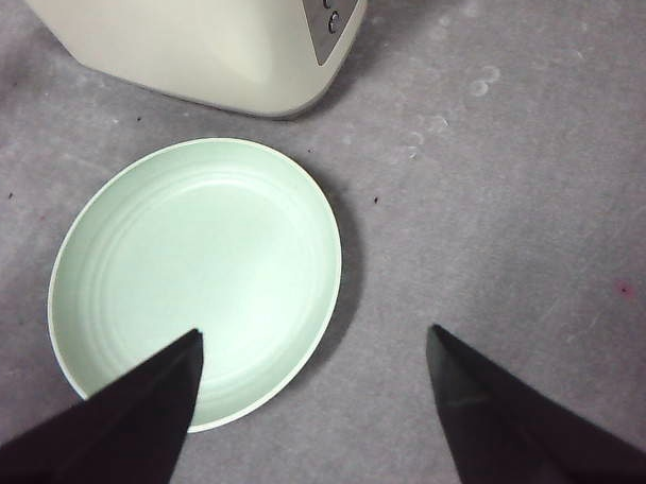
Q: If someone slid the mint-green plate at column 213, row 235 over to the toaster at column 257, row 44, would it travel up or down in the frame?
A: Up.
Q: Quick one: is the mint-green plate at column 213, row 235 right or left of the gripper in the frame?
A: Left.
Q: Would the toaster at column 257, row 44 need to move right to be level horizontally with the gripper, the gripper staying put? Return a boolean.
A: True
Q: Would the gripper's fingertips stop short of the mint-green plate at column 213, row 235 on a forward move of 50cm? Return a boolean.
A: False
Q: i'm wondering: would 40cm forward take the fingertips past the toaster at column 257, row 44? Return a boolean.
A: True
